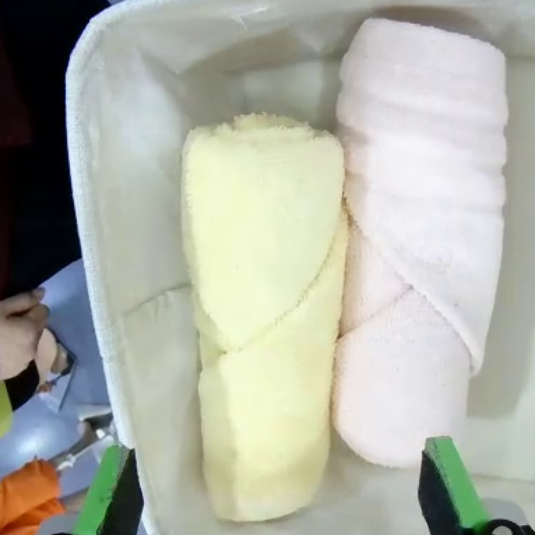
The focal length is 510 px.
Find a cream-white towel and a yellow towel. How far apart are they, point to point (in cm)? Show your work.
Cream-white towel: pixel (421, 238), depth ≈ 21.2 cm
Yellow towel: pixel (261, 306), depth ≈ 21.8 cm
Offset in the image plane ≈ 7.5 cm
Depth offset = 21.8 - 21.2 = 0.6 cm
Distance = sqrt(offset in the image plane^2 + depth offset^2) = sqrt(7.5^2 + 0.6^2) = 7.5 cm
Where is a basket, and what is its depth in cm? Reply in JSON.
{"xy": [99, 249], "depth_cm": 19.4}
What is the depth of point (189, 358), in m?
0.263
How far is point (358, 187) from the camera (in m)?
0.214
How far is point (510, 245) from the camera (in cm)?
25.3
